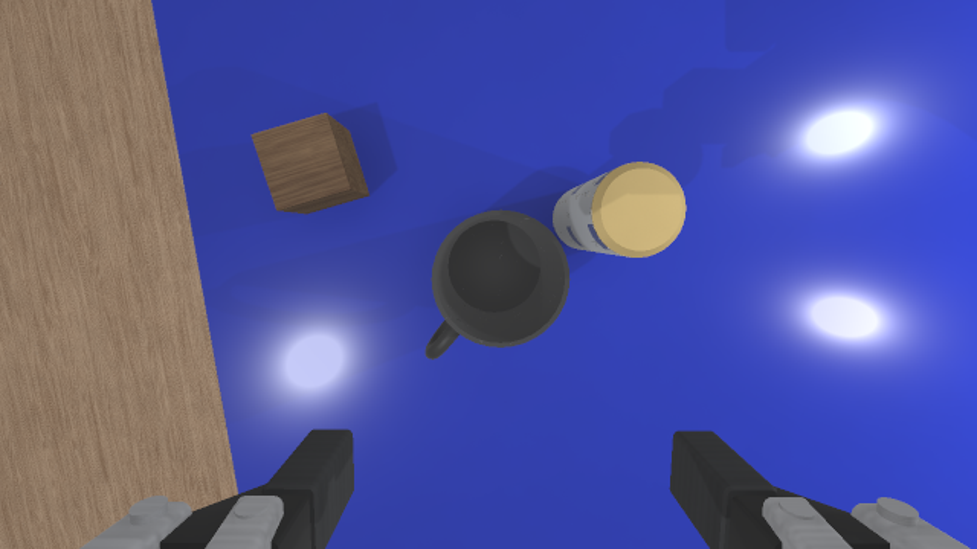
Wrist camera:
Q: in the gripper's frame, how should the end effector translate to align with the can? I need it in mm. Answer in a sentence.
You'd go 70 mm to the right and 57 mm up.
Q: in the gripper's frame, how should the end effector translate to align with the block? I need it in mm. Answer in a sentence.
You'd go 129 mm to the left and 92 mm up.
gripper has to go left to reach the spot at [599, 362]?
no
Report the distance the block lies ahead of the fingertips along the gripper's heading. I need it in mm. Answer in a sentence.
I'd say 227 mm.
